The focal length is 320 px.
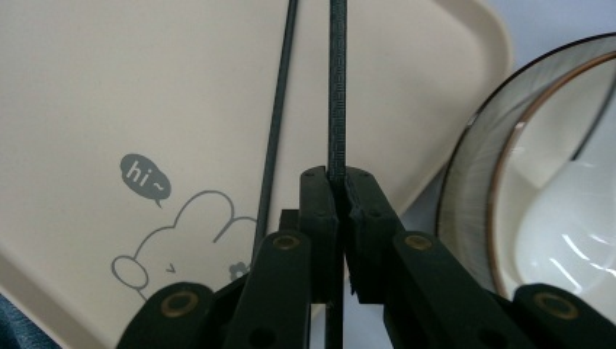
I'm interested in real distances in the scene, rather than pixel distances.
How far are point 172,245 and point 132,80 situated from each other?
0.092 m

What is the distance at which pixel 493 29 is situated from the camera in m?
0.157

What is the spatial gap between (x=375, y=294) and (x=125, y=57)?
17.5 centimetres

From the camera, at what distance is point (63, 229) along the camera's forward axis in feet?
0.557

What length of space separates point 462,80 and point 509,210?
0.071m

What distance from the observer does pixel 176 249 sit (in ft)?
0.550

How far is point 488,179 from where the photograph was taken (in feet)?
0.329

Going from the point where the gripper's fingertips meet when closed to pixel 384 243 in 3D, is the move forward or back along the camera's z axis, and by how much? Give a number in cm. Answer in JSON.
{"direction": "back", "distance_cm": 3.4}

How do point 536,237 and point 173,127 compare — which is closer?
point 536,237

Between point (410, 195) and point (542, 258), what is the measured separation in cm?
6.1

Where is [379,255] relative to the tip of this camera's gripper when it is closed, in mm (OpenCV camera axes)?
(9, 12, -34)

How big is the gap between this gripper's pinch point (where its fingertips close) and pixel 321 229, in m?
0.034

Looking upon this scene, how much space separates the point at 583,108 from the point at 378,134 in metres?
0.082

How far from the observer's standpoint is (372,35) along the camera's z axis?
0.545 ft

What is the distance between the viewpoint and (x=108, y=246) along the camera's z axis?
16.9 centimetres

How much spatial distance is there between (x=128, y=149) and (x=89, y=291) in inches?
3.13

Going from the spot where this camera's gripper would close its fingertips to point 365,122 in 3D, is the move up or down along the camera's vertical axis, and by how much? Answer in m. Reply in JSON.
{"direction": "up", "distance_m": 0.036}

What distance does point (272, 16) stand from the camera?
0.552 feet

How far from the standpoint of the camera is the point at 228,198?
16.8cm

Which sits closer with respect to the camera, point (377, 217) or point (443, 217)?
point (377, 217)

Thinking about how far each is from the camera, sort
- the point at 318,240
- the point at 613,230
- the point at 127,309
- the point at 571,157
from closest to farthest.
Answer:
1. the point at 318,240
2. the point at 571,157
3. the point at 613,230
4. the point at 127,309

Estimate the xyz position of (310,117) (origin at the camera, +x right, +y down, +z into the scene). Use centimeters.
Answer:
(0.2, -3.1, 16.7)

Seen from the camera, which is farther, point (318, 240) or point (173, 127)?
point (173, 127)

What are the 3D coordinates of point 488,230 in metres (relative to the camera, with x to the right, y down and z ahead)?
(0.056, 0.017, 0.096)

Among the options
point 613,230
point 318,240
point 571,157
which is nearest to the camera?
point 318,240

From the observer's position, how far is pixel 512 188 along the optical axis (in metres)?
0.129

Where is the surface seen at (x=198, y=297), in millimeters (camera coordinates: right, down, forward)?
(-21, 23, 60)
